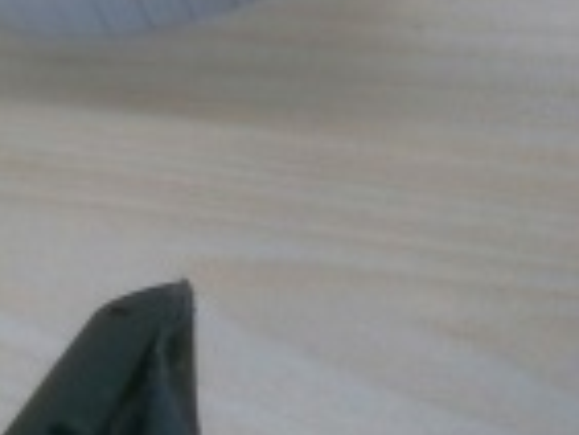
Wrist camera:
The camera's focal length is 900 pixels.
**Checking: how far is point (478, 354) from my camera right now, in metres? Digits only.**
0.151

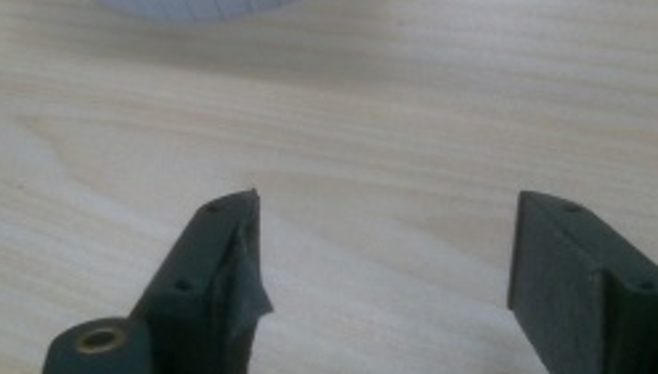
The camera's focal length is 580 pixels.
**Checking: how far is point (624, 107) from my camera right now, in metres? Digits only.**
0.155

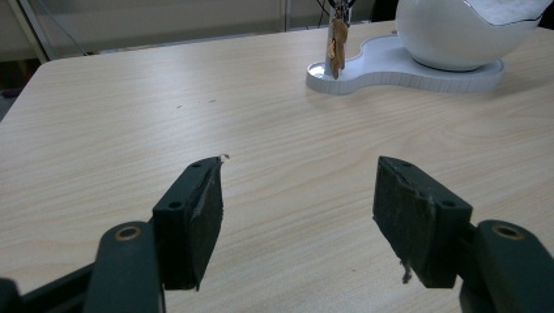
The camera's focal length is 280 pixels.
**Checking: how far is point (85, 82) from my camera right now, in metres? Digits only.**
0.320

